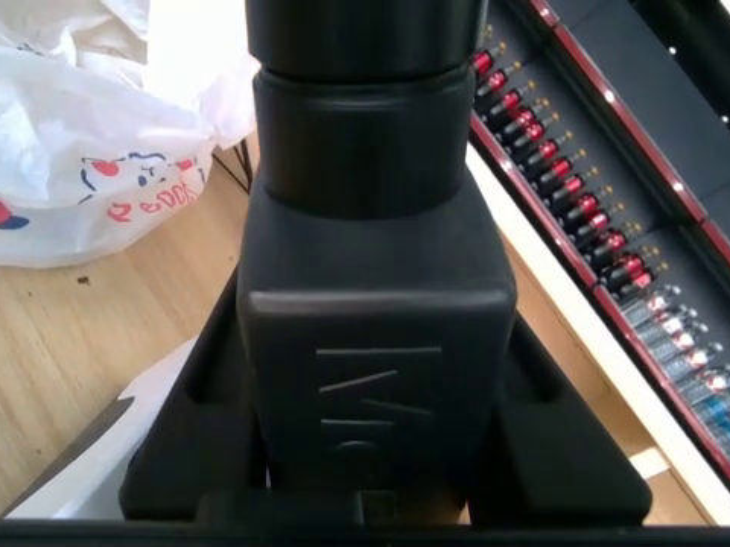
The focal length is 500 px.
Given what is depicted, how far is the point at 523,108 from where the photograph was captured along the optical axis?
161.6cm

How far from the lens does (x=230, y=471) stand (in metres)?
0.066

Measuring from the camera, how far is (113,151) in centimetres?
18.2

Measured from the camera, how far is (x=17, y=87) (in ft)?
0.480

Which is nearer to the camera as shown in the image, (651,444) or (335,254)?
(335,254)

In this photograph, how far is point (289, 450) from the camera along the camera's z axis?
7.4 cm

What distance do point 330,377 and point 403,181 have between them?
0.028 m

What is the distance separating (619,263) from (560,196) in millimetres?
281

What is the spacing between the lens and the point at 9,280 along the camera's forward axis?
0.571ft

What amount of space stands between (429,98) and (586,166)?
177.2cm

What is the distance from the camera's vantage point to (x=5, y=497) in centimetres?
13.2

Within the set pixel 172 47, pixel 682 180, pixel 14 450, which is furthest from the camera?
pixel 682 180

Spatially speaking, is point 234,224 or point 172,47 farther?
point 234,224

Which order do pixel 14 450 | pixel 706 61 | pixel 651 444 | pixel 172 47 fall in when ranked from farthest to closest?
pixel 706 61 > pixel 651 444 > pixel 172 47 > pixel 14 450

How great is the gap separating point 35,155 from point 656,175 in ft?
5.786

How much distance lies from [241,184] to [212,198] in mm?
72

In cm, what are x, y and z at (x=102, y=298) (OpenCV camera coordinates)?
(-11.6, 1.1, 21.1)

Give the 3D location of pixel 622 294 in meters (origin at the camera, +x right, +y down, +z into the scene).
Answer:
(0.807, 0.065, 1.643)

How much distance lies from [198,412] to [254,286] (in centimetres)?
2.7

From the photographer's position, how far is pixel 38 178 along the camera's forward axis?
0.516 feet

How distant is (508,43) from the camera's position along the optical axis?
166.9cm

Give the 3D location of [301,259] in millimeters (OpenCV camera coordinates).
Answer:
(-8, -2, 63)
